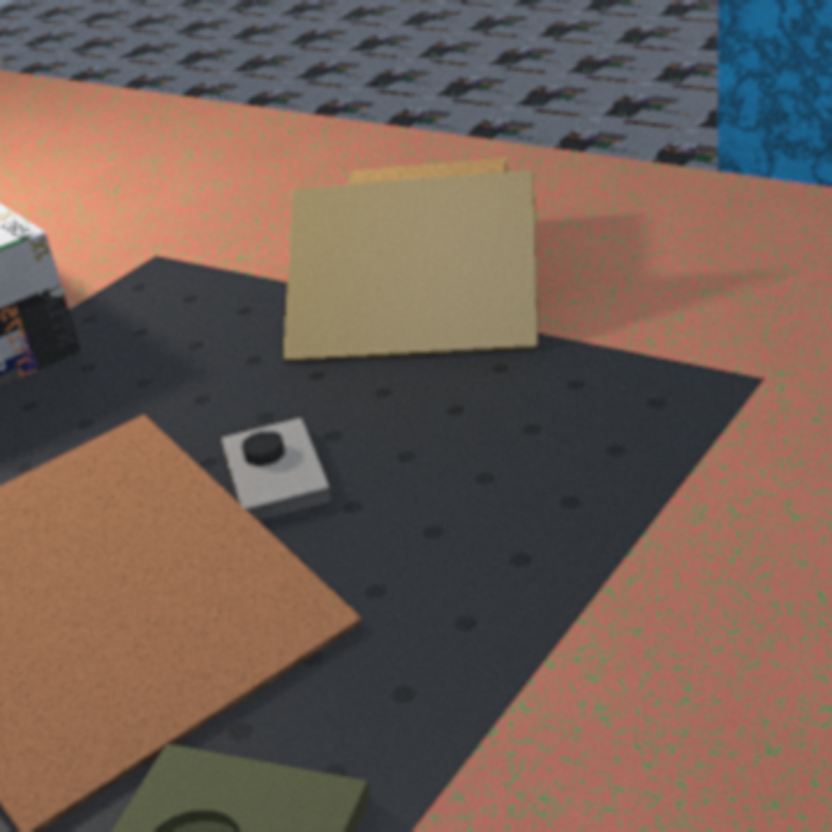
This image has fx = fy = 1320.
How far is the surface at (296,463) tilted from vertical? ~89 deg.
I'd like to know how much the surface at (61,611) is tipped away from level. ~12 deg.
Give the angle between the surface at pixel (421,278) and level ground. ~36 deg.
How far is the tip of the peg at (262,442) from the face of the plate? ~7 mm.
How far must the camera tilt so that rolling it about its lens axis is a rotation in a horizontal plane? ~58 deg.
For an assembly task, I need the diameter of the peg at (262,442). ~20 mm.
